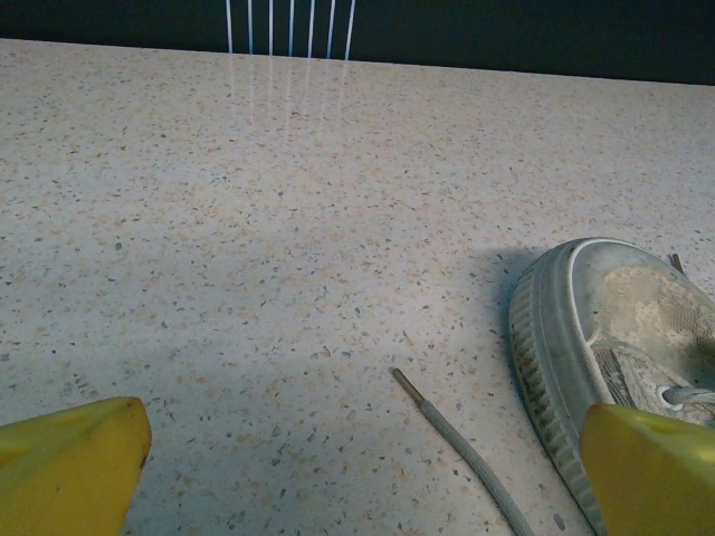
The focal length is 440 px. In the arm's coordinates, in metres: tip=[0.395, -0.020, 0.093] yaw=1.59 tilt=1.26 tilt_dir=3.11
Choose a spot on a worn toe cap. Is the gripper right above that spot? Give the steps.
Worn toe cap: pixel (581, 324)
Spot straight below the gripper: (325, 529)
Offset right in the picture: about 0.093 m
Offset up in the picture: about 0.065 m
Picture right, in the arm's axes = (cos(yaw), sin(yaw)) = (cos(1.59), sin(1.59)) = (-0.019, 1.000)
Picture up, in the arm's axes = (-sin(yaw), cos(yaw)) = (-1.000, -0.019)
Move = offset right * picture right + offset up * picture up = 0.093 * (-0.019, 1.000) + 0.065 * (-1.000, -0.019) = (-0.067, 0.092) m
Target = tip + move = (0.395, -0.020) + (-0.067, 0.092) = (0.328, 0.072) m
Distance to move = sqrt((-0.067)^2 + 0.092^2) = 0.114 m
Lined up (within 0.02 m)? 0.114 >= 0.02, so no
